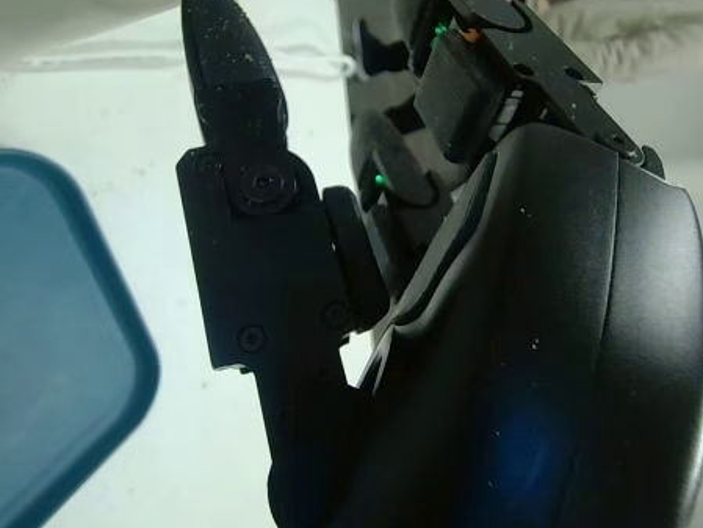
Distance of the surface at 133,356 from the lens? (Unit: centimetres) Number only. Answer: 29.3
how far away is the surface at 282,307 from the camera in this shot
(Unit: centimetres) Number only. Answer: 7.5
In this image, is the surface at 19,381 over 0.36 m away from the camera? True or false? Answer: False
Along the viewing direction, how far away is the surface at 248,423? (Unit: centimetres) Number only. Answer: 40.2
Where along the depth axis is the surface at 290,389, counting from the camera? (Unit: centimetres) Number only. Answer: 7.3
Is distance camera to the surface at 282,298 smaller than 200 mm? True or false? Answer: True
